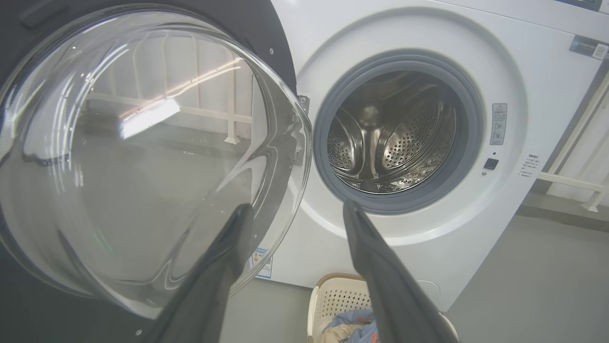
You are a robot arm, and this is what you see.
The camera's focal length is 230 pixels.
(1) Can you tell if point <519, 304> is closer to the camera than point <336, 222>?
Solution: No
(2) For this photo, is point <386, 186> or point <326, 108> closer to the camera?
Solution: Point <326, 108>
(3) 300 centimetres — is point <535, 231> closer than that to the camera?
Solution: Yes
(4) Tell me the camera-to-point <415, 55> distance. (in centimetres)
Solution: 41 centimetres
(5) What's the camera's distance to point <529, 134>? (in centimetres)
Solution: 42 centimetres
